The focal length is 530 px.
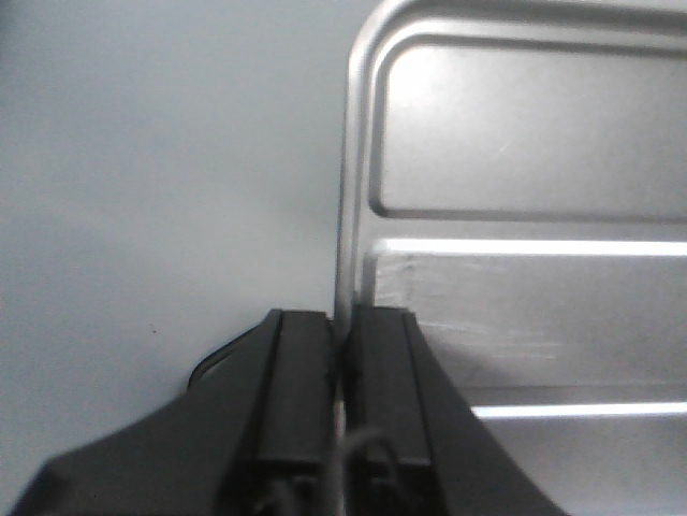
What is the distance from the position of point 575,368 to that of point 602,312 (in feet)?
0.060

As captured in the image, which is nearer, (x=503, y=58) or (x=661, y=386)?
(x=503, y=58)

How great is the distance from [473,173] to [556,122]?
2.4cm

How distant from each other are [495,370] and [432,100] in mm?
78

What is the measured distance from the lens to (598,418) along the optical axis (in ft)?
0.511

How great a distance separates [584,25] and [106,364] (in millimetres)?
920

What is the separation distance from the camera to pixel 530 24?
0.120 metres

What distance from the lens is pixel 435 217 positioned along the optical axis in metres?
0.138

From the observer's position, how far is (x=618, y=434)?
6.08 inches

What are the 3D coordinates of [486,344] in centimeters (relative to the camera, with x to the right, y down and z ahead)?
(4.4, 3.1, 15.0)

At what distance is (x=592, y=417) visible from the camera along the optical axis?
0.156 meters

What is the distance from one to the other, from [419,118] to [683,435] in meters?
0.115

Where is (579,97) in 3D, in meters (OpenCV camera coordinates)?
(0.061, -0.034, 0.132)

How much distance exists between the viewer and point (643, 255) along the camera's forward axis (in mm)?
145

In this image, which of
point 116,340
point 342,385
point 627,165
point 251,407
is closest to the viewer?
point 251,407

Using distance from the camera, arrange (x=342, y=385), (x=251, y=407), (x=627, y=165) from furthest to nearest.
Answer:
(x=627, y=165), (x=342, y=385), (x=251, y=407)

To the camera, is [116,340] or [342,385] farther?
[116,340]

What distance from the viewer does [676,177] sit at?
0.139m

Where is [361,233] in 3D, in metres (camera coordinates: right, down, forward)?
(0.007, 0.000, 0.130)

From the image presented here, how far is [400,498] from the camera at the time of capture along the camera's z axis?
0.069 m

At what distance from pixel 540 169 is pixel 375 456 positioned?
0.093m

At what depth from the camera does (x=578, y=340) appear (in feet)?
0.497

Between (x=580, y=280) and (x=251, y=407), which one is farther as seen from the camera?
(x=580, y=280)
